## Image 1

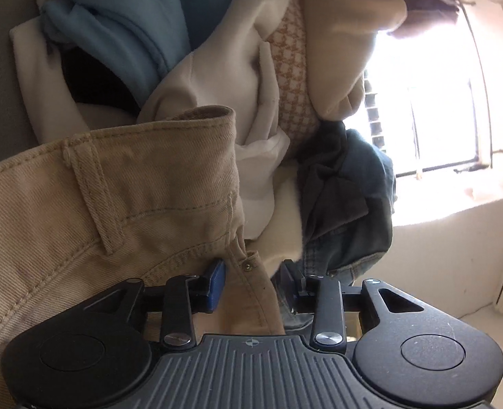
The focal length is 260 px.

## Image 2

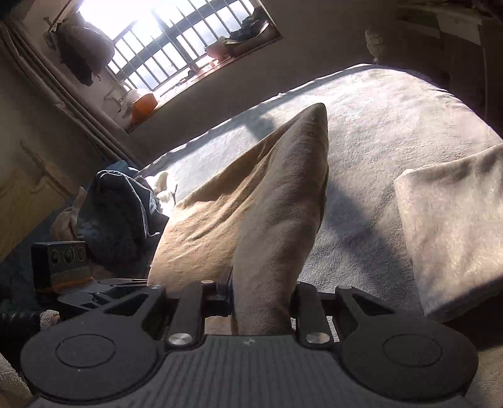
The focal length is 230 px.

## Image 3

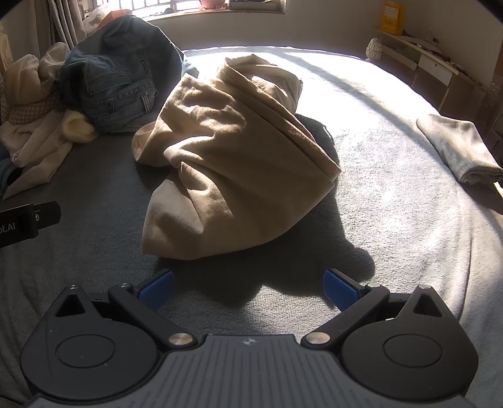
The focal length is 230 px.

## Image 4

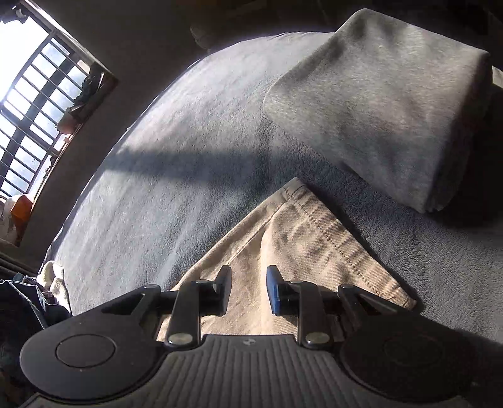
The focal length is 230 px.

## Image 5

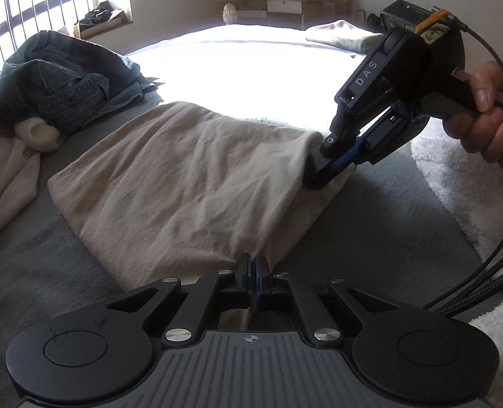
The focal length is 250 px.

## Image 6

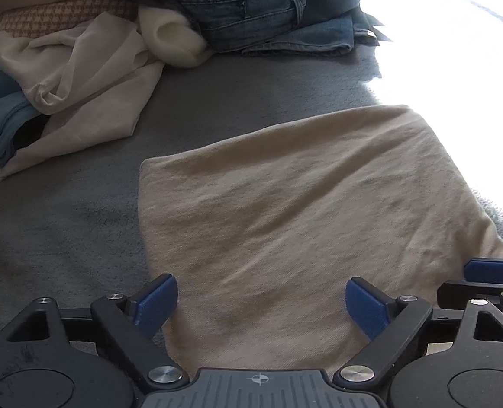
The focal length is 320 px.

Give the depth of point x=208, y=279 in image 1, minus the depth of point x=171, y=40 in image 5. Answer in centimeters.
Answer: -79.6 centimetres
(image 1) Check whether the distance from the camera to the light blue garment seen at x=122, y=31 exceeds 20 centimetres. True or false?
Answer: false
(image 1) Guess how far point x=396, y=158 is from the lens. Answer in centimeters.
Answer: 202.2 centimetres
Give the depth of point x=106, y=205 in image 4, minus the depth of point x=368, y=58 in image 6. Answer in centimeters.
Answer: 13.7 centimetres
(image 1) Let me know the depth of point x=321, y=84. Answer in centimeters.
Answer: 23.0 centimetres
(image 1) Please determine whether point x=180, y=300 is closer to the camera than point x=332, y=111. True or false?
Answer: true
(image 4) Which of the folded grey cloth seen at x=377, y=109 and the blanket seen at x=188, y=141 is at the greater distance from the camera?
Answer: the blanket
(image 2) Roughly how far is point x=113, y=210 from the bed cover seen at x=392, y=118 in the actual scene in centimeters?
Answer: 83.2 centimetres
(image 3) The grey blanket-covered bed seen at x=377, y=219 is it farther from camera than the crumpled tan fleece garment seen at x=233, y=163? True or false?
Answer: true
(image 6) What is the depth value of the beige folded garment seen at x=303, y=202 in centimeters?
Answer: 19.1 centimetres
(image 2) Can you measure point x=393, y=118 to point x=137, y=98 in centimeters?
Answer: 213.8 centimetres
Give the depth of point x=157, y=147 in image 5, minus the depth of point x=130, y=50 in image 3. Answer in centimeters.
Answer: -16.0 centimetres
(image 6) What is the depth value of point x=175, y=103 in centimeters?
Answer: 32.6 centimetres
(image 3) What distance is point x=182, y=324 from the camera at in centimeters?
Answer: 21.5 centimetres
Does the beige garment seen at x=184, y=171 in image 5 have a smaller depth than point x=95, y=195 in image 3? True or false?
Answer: true
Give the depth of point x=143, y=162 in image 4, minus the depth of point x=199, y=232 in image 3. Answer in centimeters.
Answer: 21.8 centimetres
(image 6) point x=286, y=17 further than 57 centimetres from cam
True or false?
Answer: false
